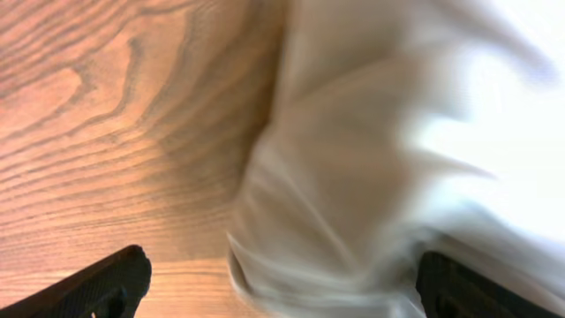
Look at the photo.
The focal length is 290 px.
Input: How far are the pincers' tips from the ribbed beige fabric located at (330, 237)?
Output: 3.4 centimeters
